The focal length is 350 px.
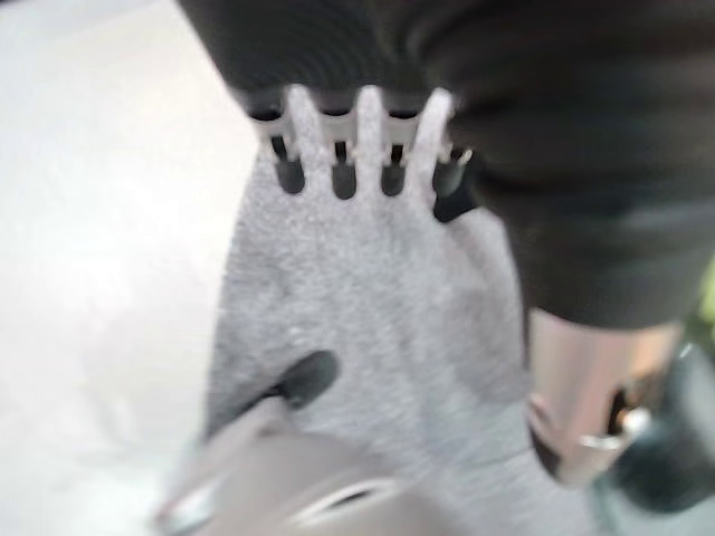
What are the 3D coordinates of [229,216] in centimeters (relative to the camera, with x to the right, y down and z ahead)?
(-25.7, -13.9, 66.6)

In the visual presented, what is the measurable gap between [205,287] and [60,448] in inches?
12.77

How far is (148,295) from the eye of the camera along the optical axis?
609 millimetres

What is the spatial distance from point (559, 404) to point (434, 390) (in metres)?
0.552

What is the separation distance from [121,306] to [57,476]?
0.894 ft

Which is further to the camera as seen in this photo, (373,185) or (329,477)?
(373,185)

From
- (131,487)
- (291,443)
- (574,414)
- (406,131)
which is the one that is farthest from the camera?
(131,487)

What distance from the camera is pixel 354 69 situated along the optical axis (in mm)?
65

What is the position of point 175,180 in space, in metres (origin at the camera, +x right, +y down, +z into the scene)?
(-0.363, -0.209, 0.672)

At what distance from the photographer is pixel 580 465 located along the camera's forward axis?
13.4cm

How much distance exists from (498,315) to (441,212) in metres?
0.239

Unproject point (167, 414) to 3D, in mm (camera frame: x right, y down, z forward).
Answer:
(-320, 207, 566)

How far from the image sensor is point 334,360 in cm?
61.5

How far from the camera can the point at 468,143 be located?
0.177 feet

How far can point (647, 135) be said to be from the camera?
4.0 centimetres

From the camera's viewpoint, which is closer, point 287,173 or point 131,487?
point 287,173

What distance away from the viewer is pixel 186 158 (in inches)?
27.03

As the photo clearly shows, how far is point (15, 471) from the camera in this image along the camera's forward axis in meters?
0.518

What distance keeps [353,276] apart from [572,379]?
23.07 inches

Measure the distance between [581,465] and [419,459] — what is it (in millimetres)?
510

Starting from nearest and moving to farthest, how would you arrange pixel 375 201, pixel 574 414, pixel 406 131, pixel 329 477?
pixel 574 414 → pixel 406 131 → pixel 329 477 → pixel 375 201

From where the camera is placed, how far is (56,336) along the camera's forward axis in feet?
1.882

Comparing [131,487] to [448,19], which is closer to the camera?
[448,19]
